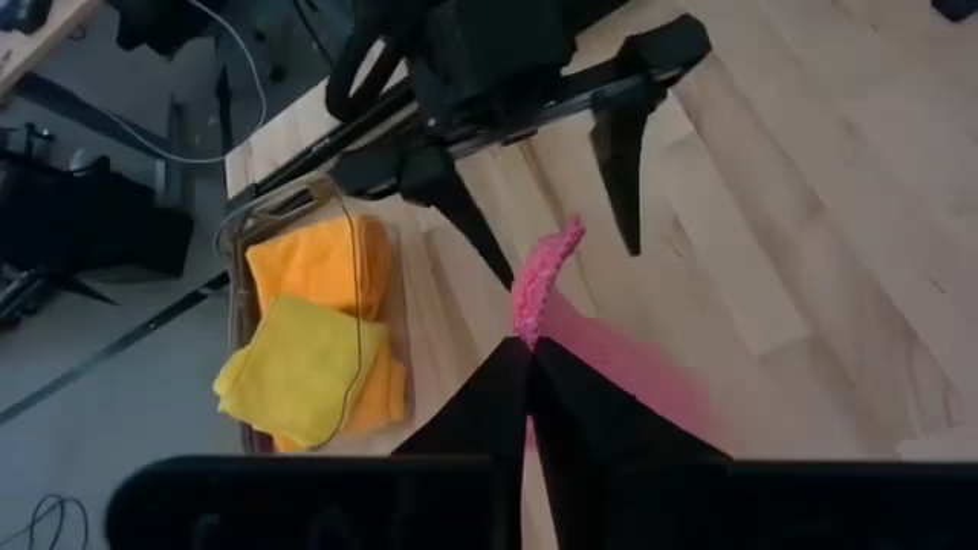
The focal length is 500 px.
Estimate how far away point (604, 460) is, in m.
0.063
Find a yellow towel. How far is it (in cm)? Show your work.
Location: (291, 379)
Edge pixels: (265, 430), (332, 310)
Apparent size = sqrt((332 - 265)^2 + (430 - 310)^2) = 137 px
Real size ≈ 11.0 cm
Distance from the camera = focal length * real size / apparent size = 500 * 11.0 / 137 = 40.1 cm
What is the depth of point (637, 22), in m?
0.469
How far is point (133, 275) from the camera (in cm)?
229.7
